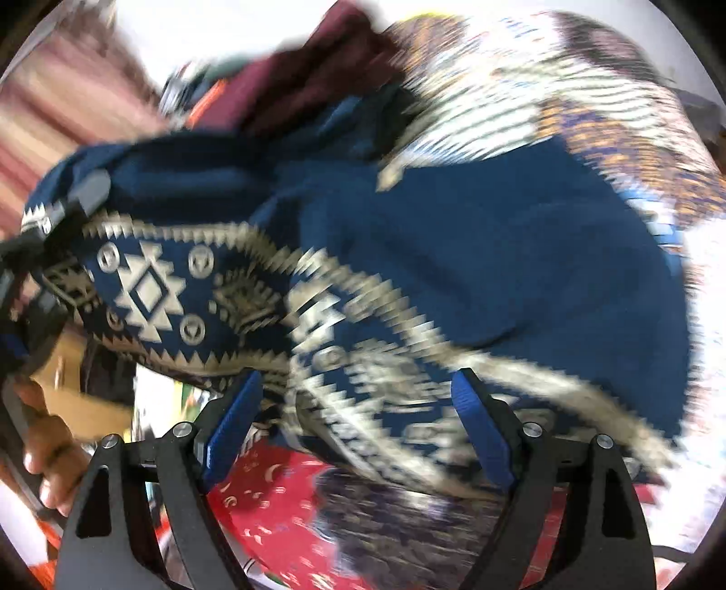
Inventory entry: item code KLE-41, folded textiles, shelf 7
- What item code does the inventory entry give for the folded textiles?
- The item code is KLE-41.
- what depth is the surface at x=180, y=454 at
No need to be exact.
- 52 millimetres.
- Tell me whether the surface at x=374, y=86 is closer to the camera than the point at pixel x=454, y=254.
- No.
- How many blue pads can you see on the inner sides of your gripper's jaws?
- There are two blue pads, one on each jaw.
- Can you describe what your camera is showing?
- A navy cloth with cream geometric patterns is stretched out in front of a black gripper, over a pile of colourful printed fabrics, with a person's hand at the left edge.
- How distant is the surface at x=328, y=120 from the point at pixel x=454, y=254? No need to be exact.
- 185 millimetres.
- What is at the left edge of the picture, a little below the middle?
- It's part of a person's hand, with the fingers curled.
